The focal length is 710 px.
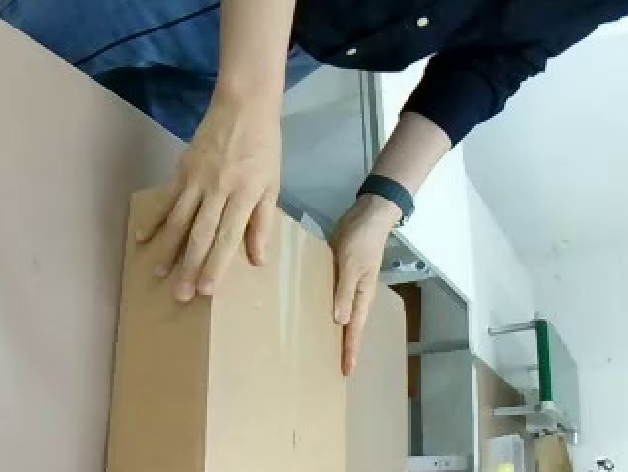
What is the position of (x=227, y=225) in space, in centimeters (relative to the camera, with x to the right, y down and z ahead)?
(-6.8, -0.9, 56.2)

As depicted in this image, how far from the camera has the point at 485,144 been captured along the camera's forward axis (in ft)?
8.27

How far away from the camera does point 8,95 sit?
1.711ft

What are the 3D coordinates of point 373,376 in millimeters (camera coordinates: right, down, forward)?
(92, 210, 1064)

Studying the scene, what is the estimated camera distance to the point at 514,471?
2212 mm

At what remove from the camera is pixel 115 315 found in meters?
0.58

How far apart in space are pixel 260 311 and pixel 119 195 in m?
0.16

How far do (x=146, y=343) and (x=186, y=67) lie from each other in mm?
431

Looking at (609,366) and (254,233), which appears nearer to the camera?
(254,233)

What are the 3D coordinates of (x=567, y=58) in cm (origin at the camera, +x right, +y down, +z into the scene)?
(78.7, -55.3, 207.1)

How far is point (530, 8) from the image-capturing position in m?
0.73

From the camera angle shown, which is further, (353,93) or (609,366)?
(609,366)

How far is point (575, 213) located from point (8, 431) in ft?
9.54

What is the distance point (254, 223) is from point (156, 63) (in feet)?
1.24

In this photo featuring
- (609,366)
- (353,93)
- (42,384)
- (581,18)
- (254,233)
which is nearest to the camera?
(42,384)

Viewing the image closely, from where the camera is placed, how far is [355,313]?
29.91 inches

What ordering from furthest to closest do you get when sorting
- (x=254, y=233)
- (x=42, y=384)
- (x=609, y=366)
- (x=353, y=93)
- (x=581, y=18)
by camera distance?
1. (x=609, y=366)
2. (x=353, y=93)
3. (x=581, y=18)
4. (x=254, y=233)
5. (x=42, y=384)

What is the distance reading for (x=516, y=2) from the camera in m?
0.73

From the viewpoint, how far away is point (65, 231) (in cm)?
55.3

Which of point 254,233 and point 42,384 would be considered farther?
point 254,233

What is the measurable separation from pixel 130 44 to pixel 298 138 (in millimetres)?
1574

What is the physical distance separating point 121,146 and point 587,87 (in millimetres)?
1936

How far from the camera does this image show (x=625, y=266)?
10.897 feet
